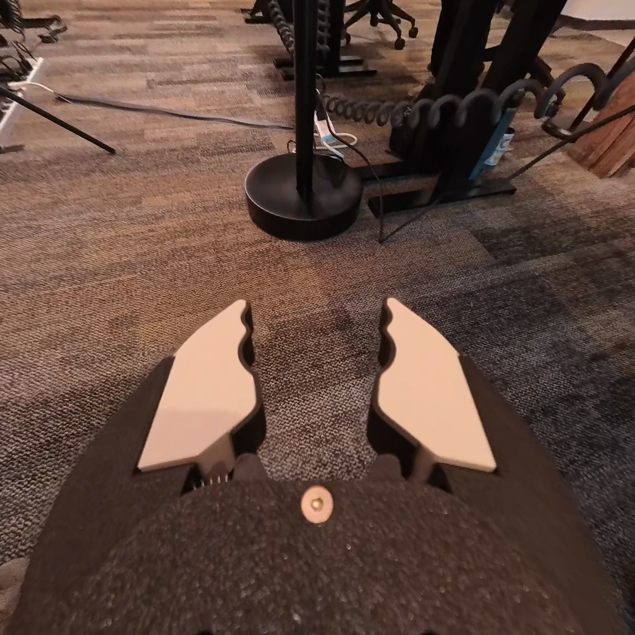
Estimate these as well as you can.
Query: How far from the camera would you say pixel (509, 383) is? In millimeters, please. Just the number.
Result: 601
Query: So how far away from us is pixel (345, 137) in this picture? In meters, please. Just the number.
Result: 1.17
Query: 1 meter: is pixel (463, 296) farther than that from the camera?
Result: no
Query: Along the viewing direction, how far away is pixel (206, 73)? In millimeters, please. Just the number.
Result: 1506
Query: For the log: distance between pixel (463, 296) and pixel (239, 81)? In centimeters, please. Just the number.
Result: 167
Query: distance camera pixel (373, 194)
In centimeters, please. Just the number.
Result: 96
